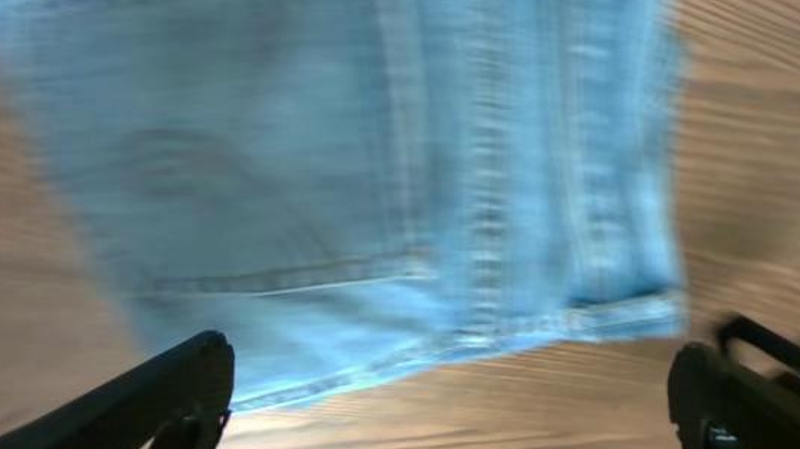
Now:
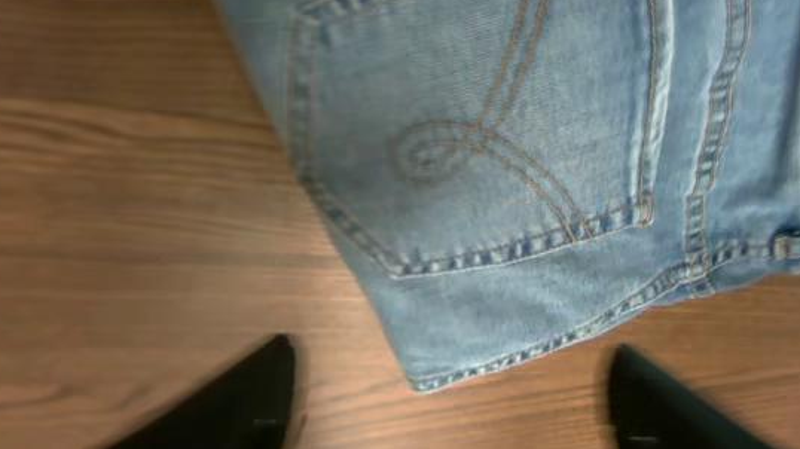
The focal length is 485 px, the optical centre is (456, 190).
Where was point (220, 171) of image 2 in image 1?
out of view
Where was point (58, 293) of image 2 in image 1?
out of view
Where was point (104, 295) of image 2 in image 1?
out of view
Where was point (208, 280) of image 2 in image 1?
out of view
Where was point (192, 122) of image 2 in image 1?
out of view
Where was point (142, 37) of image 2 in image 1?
out of view
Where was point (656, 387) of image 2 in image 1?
on the gripper
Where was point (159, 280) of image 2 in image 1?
out of view
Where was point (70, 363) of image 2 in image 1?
out of view
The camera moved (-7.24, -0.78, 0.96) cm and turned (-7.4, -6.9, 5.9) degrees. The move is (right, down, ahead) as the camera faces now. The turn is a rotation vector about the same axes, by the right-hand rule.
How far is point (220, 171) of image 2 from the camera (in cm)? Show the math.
In image 1: out of view, so can't triangulate
Depth by eye ≈ 21.8 cm
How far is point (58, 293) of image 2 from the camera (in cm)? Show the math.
In image 1: out of view, so can't triangulate
Depth by eye ≈ 23.4 cm
